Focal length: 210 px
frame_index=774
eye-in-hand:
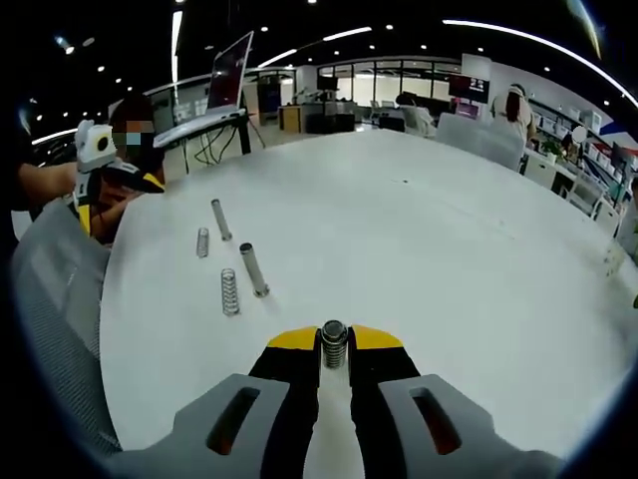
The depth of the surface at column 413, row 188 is 0.38 m.
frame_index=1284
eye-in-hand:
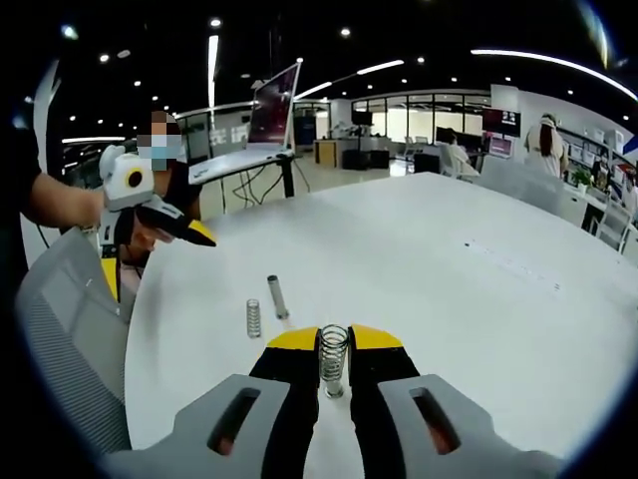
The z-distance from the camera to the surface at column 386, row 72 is 4.05 m.
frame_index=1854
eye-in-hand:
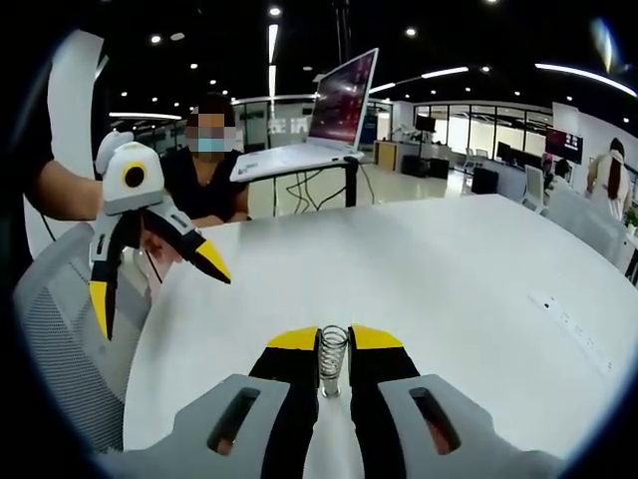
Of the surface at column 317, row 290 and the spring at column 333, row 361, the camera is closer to the spring at column 333, row 361.
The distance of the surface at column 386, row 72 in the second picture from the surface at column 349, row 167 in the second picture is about 2.84 m.
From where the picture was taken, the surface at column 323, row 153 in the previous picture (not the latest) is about 4.94 m away.
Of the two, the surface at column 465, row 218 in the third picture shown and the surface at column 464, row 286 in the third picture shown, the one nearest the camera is the surface at column 464, row 286 in the third picture shown.
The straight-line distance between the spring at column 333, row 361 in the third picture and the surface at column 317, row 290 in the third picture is 0.17 m.
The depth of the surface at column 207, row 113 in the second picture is 4.24 m.
